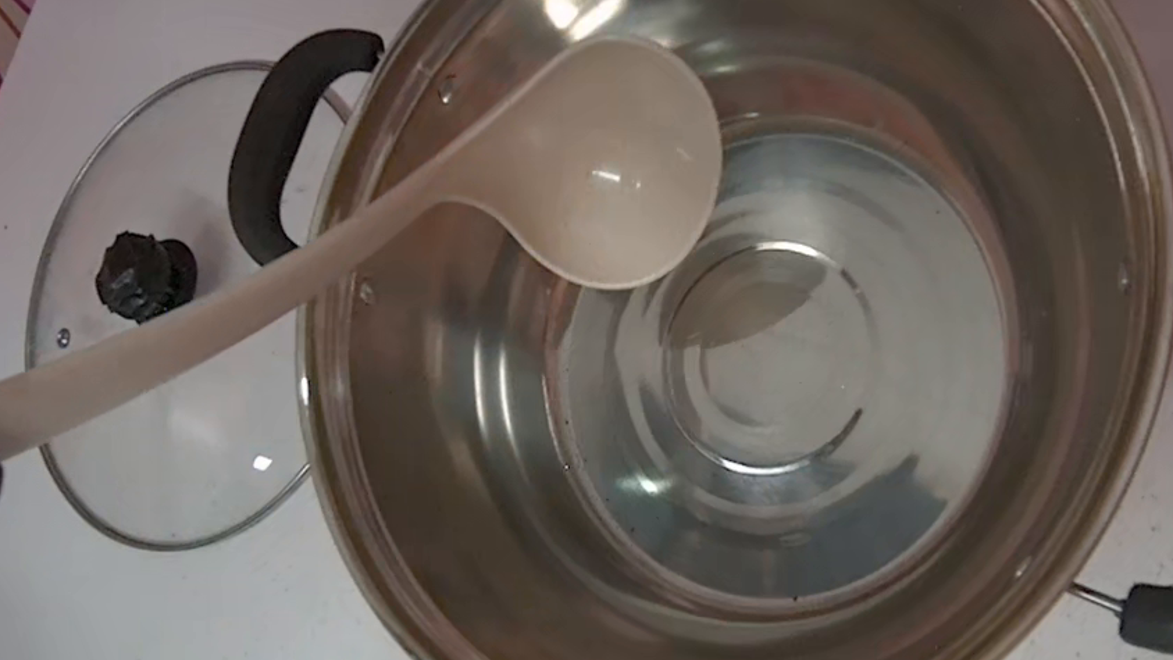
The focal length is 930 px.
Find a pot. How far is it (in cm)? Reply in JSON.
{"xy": [710, 513], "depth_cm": 37.9}
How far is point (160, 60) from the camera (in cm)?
54.5
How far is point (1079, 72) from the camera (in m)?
0.25
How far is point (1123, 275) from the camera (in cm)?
24.4
